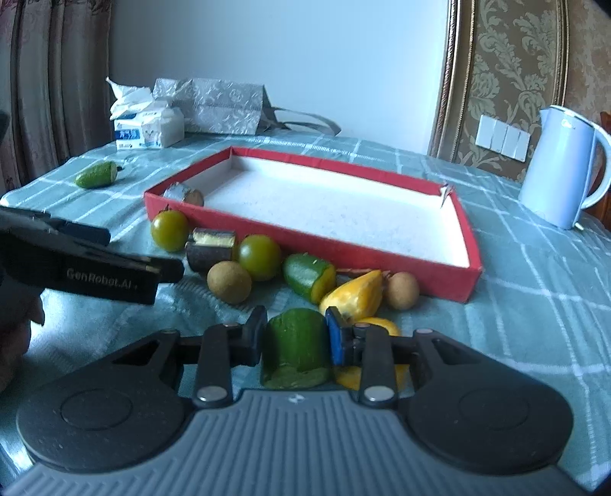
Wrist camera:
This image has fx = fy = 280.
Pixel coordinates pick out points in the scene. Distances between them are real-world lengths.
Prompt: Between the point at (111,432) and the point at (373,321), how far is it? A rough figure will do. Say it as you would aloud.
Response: thirteen centimetres

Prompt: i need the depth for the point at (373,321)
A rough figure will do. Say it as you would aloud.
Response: fourteen centimetres

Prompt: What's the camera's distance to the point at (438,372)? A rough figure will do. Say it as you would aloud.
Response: six centimetres

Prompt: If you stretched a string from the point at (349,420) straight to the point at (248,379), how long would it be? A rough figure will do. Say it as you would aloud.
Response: eleven centimetres

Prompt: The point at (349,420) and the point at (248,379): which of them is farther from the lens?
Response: the point at (248,379)

